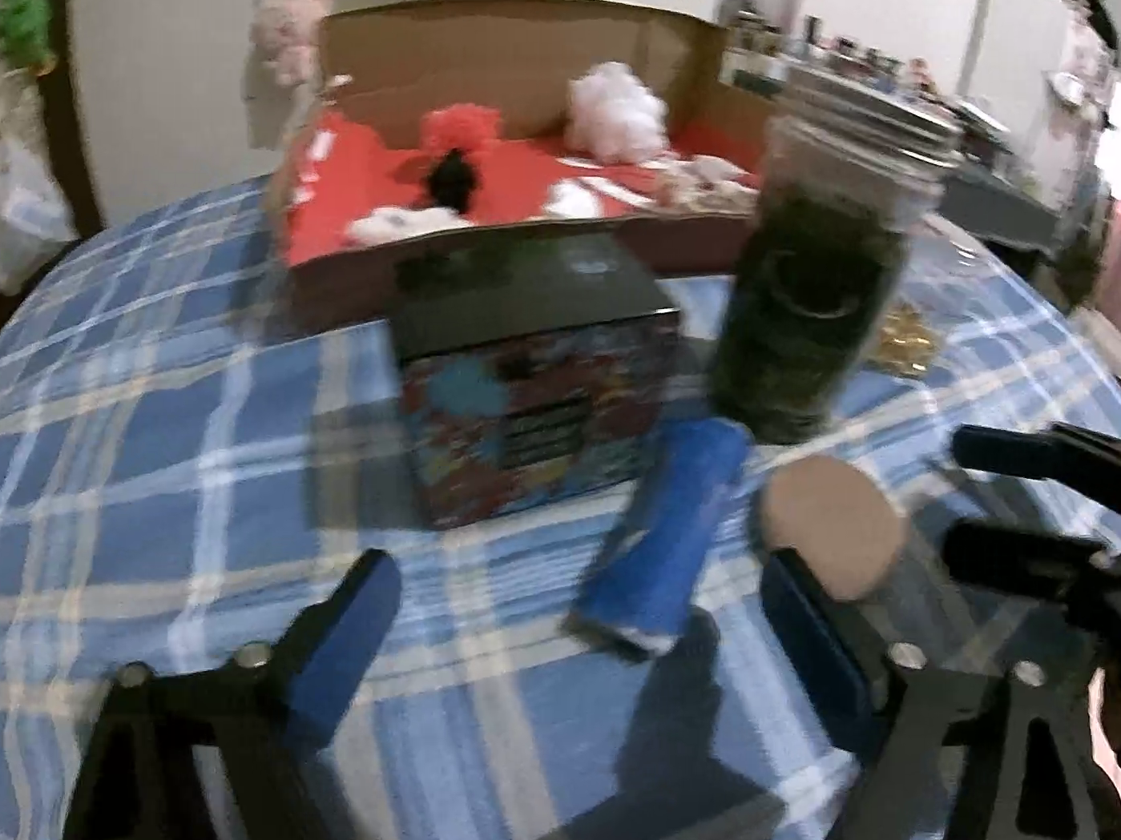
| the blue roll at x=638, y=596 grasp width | 2.5 cm. |
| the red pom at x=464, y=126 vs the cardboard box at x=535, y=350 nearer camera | The cardboard box. |
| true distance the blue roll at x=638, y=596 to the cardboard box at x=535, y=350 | 6.3 cm. |
